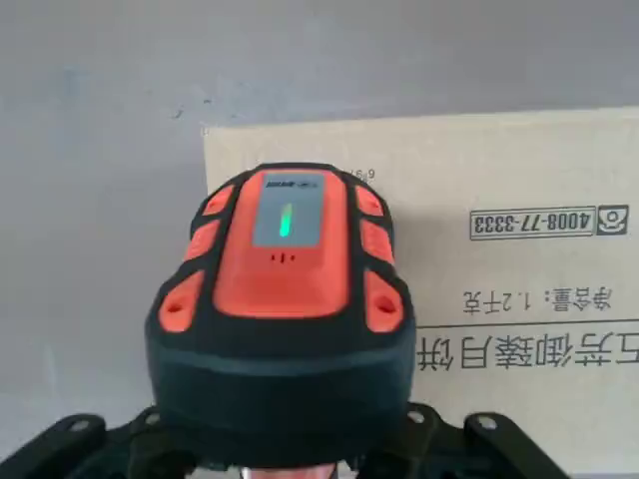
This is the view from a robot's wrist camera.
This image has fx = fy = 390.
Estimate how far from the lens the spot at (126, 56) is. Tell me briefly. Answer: 40.1 cm or so.
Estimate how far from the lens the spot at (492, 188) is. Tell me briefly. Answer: 18.6 cm or so.
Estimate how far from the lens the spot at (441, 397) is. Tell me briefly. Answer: 20.6 cm or so.
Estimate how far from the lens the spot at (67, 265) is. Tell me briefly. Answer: 44.7 cm or so.
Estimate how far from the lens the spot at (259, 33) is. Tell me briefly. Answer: 39.2 cm or so.
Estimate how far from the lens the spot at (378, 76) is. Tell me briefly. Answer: 39.7 cm or so.
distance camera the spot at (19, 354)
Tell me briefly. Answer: 47.1 cm from the camera.
